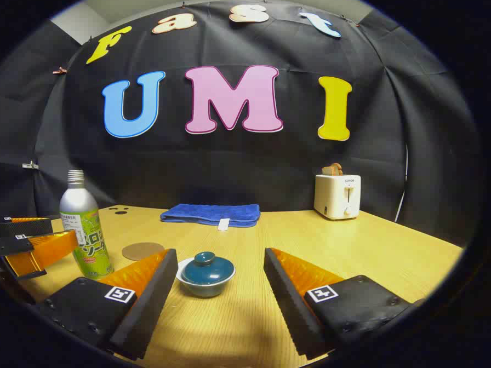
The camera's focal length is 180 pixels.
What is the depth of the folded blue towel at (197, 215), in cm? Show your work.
Physical size ≈ 35.6 cm
Edge pixels: (160, 215), (260, 216)
Size in pixels = sqrt((260 - 160)^2 + (216 - 215)^2) = 100 px
Distance = focal length * physical size / size in pixels = 180 * 35.6 / 100 = 64.1 cm
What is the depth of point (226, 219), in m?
0.562
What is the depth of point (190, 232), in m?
0.482
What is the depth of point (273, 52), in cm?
54.4
